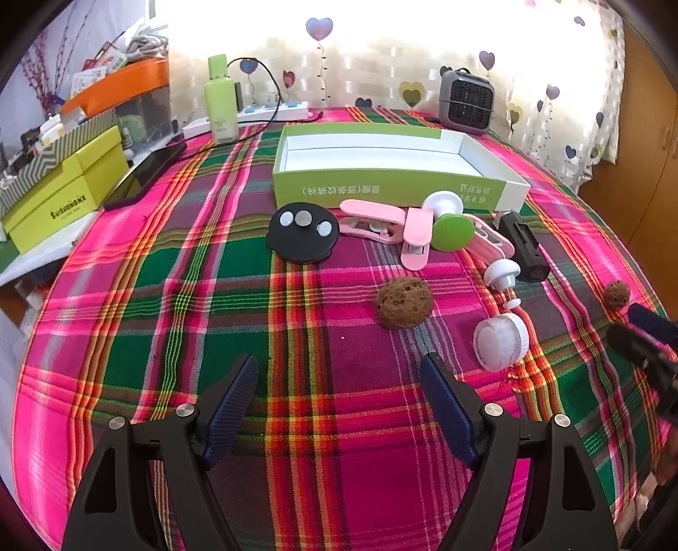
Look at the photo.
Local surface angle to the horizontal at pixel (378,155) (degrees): 2
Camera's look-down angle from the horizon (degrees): 48
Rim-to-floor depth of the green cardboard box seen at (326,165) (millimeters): 35
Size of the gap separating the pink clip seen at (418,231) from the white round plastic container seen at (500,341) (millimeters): 54
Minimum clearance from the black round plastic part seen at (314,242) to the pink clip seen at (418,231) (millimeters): 40
